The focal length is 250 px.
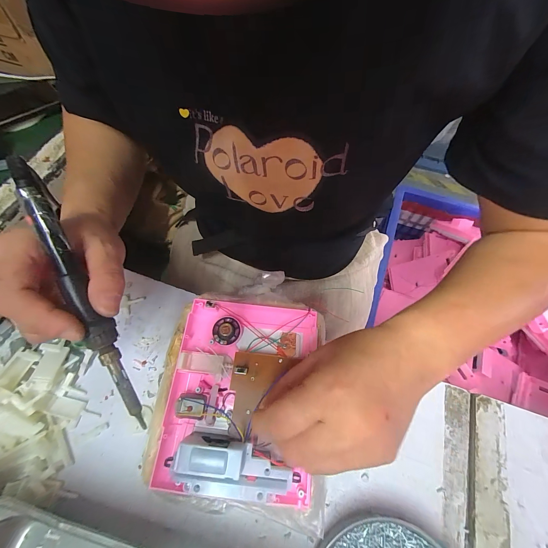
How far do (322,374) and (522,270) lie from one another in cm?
20.1

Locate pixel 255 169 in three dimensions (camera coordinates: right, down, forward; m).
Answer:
(-0.016, -0.088, 0.211)

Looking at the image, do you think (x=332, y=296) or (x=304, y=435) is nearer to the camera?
(x=304, y=435)

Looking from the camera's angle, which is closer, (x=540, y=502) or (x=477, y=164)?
(x=477, y=164)

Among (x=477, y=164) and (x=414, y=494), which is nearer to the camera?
(x=477, y=164)

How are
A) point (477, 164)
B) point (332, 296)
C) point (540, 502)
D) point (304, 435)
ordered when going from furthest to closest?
1. point (332, 296)
2. point (540, 502)
3. point (477, 164)
4. point (304, 435)

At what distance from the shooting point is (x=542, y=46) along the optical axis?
13.2cm

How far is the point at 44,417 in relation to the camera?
0.857 feet

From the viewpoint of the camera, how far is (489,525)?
0.226 metres

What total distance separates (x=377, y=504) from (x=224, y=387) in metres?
0.182

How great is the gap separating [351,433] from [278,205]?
19.1 cm

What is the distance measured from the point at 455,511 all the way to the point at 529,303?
0.205 meters

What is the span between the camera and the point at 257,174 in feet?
0.707

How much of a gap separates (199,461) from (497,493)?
0.915ft

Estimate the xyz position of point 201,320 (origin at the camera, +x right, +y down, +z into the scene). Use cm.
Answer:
(-7.8, 5.0, 26.9)

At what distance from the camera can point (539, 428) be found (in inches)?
10.33

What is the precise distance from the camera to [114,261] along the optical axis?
18.6cm

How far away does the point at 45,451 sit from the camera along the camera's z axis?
9.18 inches

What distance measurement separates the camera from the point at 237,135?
0.638 feet

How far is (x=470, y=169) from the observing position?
0.223 metres

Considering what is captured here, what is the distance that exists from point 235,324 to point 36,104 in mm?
583

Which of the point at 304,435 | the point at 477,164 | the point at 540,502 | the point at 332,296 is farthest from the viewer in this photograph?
the point at 332,296

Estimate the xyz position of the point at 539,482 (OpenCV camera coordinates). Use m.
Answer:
(0.254, 0.200, 0.241)
